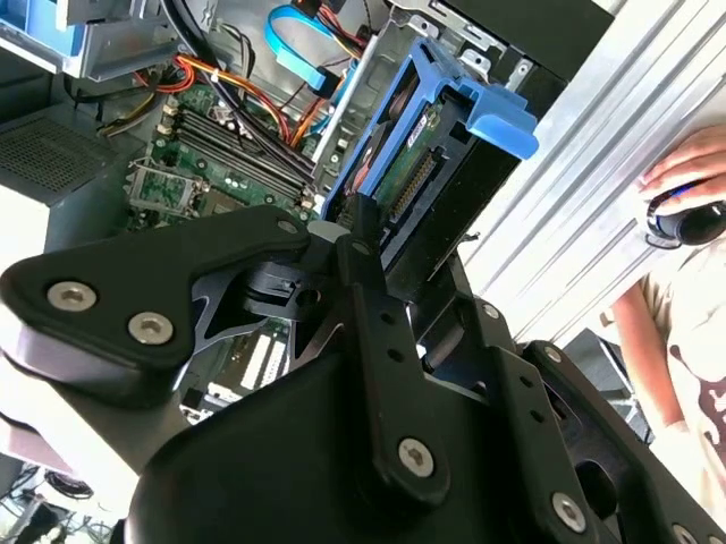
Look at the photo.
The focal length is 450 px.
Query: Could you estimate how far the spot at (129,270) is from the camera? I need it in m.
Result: 0.076 metres
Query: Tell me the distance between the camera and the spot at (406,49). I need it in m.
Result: 0.256 metres
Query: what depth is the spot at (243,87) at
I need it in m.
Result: 0.330 metres
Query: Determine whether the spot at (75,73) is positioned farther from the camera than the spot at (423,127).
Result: Yes
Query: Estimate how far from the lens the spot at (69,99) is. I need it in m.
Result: 0.432 metres
